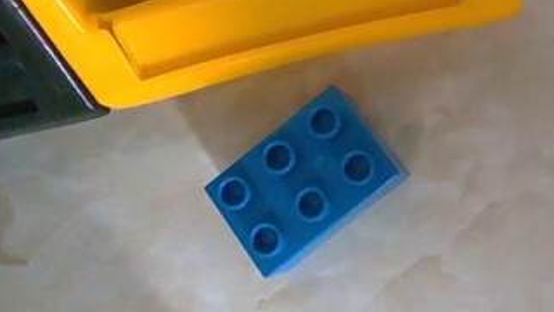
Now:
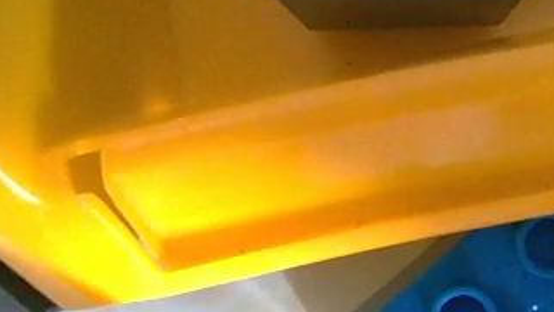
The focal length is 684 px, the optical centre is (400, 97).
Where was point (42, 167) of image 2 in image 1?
[87, 20]
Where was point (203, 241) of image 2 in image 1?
[159, 65]
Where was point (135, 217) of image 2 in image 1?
[127, 47]
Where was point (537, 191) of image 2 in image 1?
[309, 36]
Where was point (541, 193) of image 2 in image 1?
[311, 36]
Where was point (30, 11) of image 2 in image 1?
out of view
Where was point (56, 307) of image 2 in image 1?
[96, 107]
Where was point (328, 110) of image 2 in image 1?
out of view
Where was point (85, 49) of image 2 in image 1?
out of view
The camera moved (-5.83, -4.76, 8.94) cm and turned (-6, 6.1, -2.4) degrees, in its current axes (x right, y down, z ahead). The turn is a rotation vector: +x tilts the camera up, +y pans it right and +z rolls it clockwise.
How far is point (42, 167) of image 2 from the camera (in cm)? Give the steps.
Match in image 1: (87, 20)
Lens distortion: small
With the camera's turn undone = (87, 20) rotated by (6, -6.1, 2.4) degrees = (-8, -76)
Shift in y = -76 - 167 = -243 px
Pixels from centre = -76 - 97 = -173 px
Depth = (focal length × move down - pixels from centre × move ahead) / shift = (684 × (-4.76) - (-173) × 8.94) / (-243) = (-3255.84 - (-1546.62)) / (-243) = -1709.22 / (-243) = 7.0 cm
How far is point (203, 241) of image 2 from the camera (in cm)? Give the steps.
Match in image 1: (159, 65)
Lens distortion: small
With the camera's turn undone = (159, 65) rotated by (6, -6.1, 2.4) degrees = (73, -23)
Shift in y = -23 - 241 = -264 px
Pixels from centre = -23 - 97 = -120 px
Depth = (focal length × move down - pixels from centre × move ahead) / shift = (684 × (-4.76) - (-120) × 8.94) / (-264) = (-3255.84 - (-1072.8)) / (-264) = -2183.04 / (-264) = 8.3 cm
